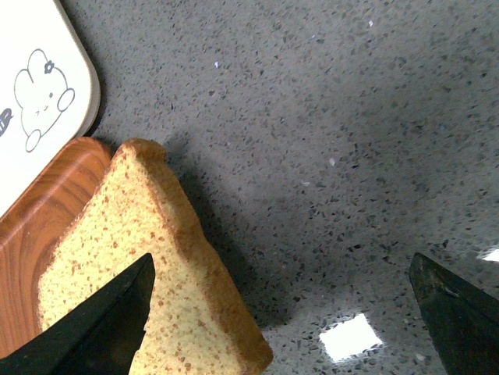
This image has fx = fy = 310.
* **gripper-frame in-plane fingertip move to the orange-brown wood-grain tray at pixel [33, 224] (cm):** left 17 / down 7
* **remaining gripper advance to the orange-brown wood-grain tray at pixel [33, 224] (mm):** 111
